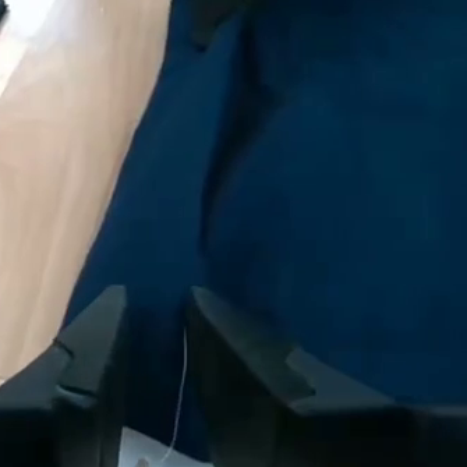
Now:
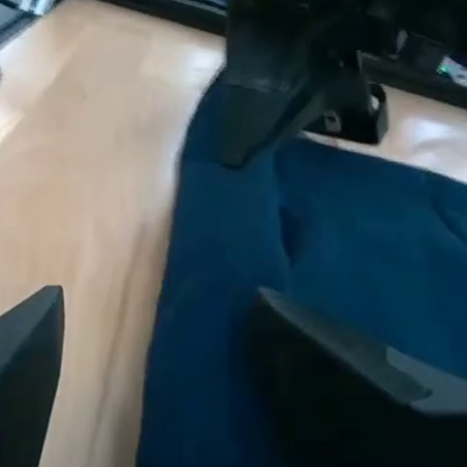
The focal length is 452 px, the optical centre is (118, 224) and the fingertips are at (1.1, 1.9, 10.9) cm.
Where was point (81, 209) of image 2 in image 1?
[72, 132]
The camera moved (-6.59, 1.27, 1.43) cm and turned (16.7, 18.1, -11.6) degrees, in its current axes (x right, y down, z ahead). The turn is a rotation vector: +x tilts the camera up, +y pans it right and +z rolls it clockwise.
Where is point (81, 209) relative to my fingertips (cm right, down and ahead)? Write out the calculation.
In image 1: (72, 132)
Lens distortion: small
Corrected for the turn = (72, 132) rotated by (-16.7, -18.1, 11.6) degrees = (-72, 240)
Parallax in x = -72 - 81 = -153 px
Pixels from centre = -72 - 118 = -190 px
Depth = (focal length · move right - pixels from centre · move ahead) / parallax = (452 · (-6.59) - (-190) · 1.43) / (-153) = (-2978.68 - (-271.7)) / (-153) = -2706.98 / (-153) = 17.7 cm
Right of the camera = (x - centre x) · depth / focal length = (81 - 118) · 17.7 / 452 = -1.4 cm
Down from the camera = (y - centre y) · depth / focal length = (209 - 224) · 17.7 / 452 = -0.6 cm
From the fingertips = (right, down, depth) - fingertips = (-1.4, -0.6, 17.7) - (1.1, 1.9, 10.9) = (-2.5, -2.5, 6.8) cm
Between the fingers? no
